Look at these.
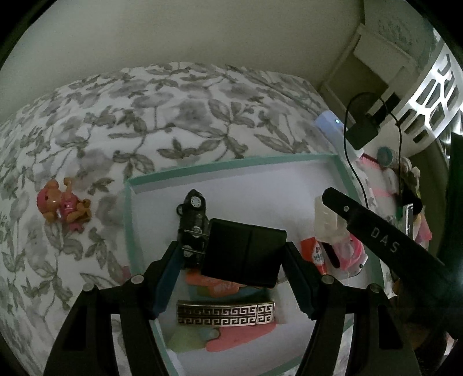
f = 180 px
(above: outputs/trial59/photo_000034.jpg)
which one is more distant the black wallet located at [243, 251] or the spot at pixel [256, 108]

spot at pixel [256, 108]

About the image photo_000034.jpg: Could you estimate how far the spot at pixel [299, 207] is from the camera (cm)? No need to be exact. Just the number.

21

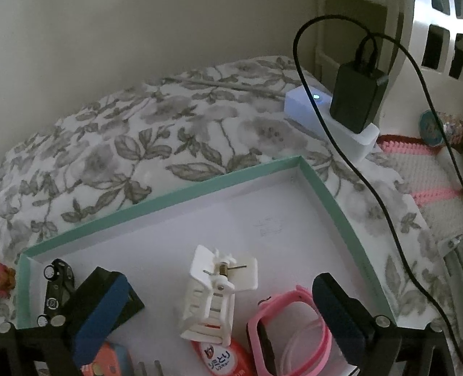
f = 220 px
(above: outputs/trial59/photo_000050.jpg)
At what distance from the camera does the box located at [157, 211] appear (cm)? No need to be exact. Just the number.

17

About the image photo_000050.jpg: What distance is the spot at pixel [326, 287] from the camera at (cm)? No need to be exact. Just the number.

8

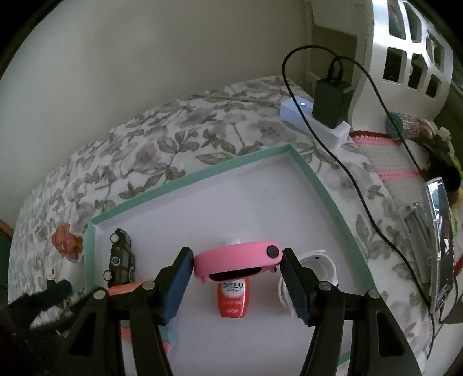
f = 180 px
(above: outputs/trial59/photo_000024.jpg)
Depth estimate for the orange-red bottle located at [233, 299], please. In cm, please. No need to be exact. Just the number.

13

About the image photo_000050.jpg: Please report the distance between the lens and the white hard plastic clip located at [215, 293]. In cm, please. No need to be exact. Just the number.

10

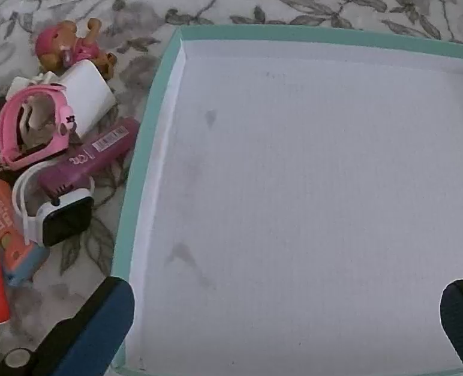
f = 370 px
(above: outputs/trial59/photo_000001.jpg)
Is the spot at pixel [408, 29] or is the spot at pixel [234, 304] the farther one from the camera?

spot at pixel [408, 29]

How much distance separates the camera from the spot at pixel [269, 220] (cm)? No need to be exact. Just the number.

21

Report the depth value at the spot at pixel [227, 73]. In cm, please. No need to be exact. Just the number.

27

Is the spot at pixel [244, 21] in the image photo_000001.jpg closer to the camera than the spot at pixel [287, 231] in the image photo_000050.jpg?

No

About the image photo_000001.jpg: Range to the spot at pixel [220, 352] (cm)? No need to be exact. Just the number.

18

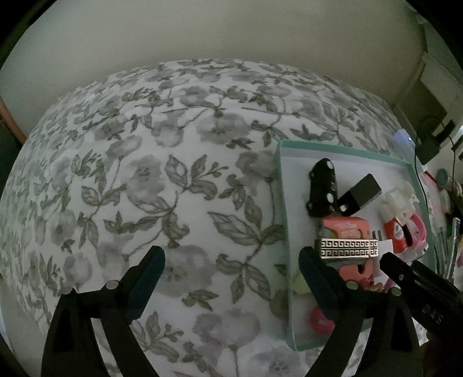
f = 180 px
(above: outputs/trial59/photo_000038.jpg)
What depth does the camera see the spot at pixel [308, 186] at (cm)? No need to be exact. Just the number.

21

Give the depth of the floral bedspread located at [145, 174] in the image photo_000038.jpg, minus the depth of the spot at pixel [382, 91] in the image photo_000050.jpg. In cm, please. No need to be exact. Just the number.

5

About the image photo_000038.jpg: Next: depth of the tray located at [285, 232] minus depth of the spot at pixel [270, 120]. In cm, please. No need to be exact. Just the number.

-8

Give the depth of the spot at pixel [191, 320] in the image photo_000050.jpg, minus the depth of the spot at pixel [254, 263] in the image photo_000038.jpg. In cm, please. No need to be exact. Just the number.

-7

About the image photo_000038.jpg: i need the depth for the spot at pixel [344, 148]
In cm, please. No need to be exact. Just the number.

20

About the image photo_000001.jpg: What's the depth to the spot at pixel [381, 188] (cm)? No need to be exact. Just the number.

22

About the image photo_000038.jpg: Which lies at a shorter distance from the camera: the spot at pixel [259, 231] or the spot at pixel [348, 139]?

spot at pixel [259, 231]

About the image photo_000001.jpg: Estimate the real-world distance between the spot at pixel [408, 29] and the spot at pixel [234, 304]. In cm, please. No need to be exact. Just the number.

28

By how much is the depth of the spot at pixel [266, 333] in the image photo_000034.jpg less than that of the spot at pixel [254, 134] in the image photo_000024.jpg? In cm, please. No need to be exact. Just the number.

13

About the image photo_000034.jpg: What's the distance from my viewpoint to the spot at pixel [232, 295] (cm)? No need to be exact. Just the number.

14

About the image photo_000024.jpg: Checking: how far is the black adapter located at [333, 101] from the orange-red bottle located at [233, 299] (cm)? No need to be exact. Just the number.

25

